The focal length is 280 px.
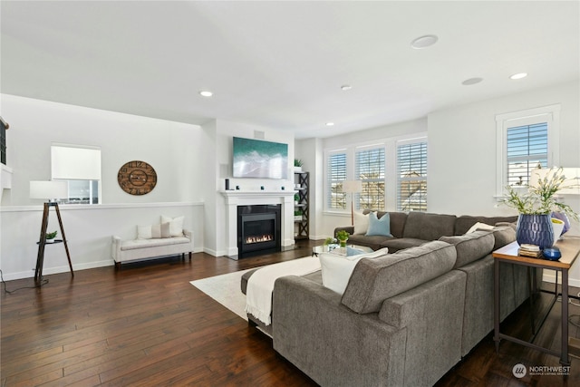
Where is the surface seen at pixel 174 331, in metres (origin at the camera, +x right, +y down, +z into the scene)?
(-1.07, 1.27, 2.60)

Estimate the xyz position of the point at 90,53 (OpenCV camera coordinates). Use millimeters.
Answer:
(-2037, -1423, 2865)

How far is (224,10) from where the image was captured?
2.18 m

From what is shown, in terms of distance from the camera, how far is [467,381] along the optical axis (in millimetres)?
1902

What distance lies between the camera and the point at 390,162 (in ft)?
20.0

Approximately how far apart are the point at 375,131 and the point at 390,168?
3.00ft

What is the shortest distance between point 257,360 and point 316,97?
3466 millimetres

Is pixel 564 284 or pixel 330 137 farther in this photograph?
pixel 330 137

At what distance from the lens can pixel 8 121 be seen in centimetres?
505

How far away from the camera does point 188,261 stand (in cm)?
515

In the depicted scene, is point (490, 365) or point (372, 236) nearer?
point (490, 365)

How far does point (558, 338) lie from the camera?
2424 mm

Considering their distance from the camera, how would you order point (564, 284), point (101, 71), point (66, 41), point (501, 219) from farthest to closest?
point (501, 219), point (101, 71), point (66, 41), point (564, 284)

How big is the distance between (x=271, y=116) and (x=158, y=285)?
3395 mm

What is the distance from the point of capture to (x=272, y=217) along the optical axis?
6277 mm

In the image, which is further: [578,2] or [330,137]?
[330,137]

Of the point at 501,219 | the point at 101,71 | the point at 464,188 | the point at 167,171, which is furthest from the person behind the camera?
the point at 167,171

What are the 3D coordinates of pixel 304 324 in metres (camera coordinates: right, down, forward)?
(0.10, 0.87, 1.86)

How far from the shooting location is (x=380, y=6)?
83.7 inches

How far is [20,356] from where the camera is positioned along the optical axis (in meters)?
2.20

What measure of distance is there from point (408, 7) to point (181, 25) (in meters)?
1.83

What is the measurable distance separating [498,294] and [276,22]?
2.84 m

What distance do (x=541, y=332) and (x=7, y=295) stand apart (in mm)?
5841
